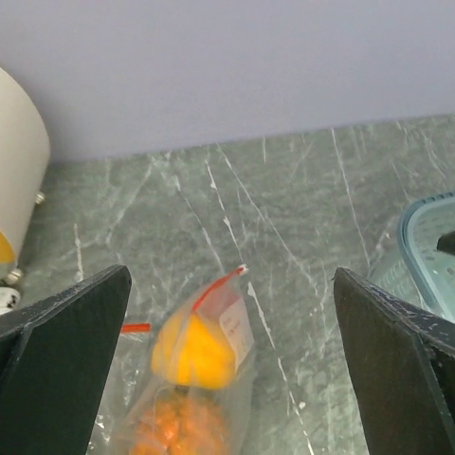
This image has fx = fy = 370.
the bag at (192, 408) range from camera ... 0.36 m
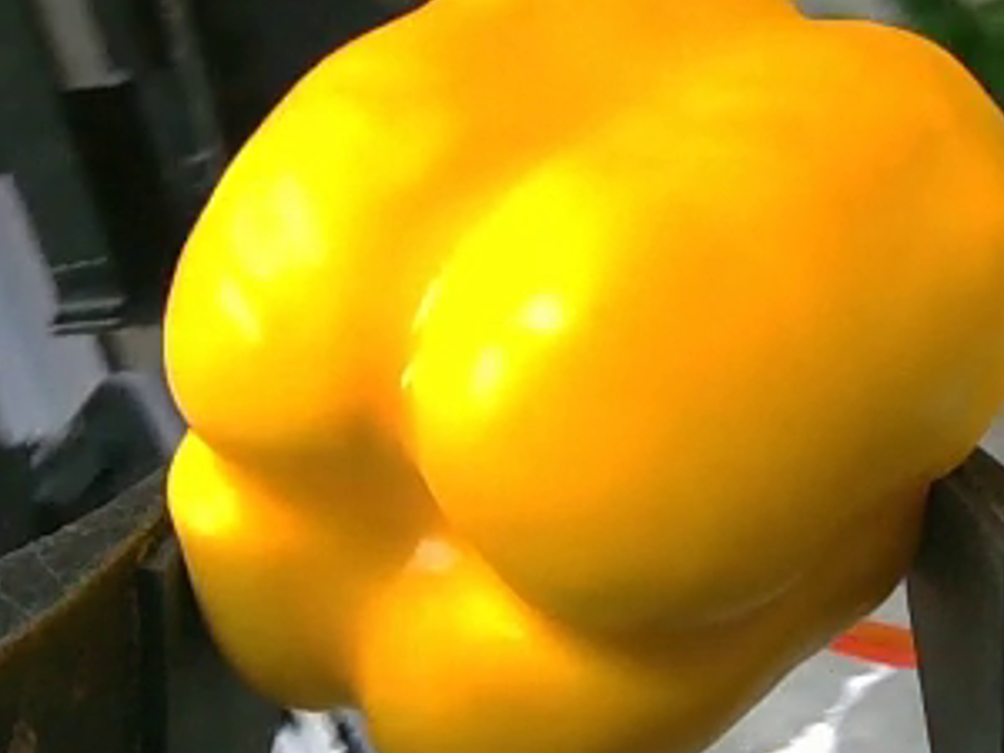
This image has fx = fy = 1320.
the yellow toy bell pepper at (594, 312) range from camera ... 0.09 m
